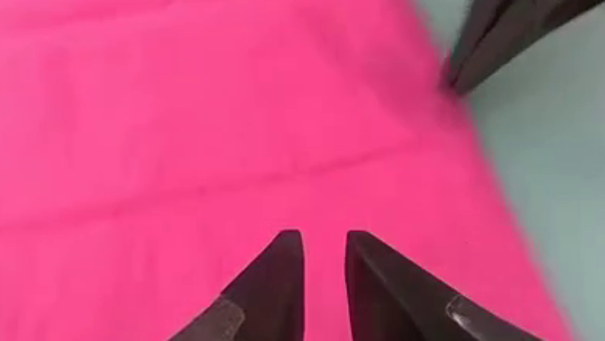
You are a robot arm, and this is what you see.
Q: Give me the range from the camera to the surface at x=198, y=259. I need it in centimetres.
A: Approximately 18.2 cm.
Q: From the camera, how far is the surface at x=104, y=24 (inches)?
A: Approximately 9.5 in.
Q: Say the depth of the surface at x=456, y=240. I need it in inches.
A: Approximately 7.2 in.
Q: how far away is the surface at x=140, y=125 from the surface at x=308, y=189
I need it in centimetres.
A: Approximately 7.7 cm.
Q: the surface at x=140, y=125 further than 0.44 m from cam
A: No.
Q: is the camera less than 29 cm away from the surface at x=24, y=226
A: Yes.
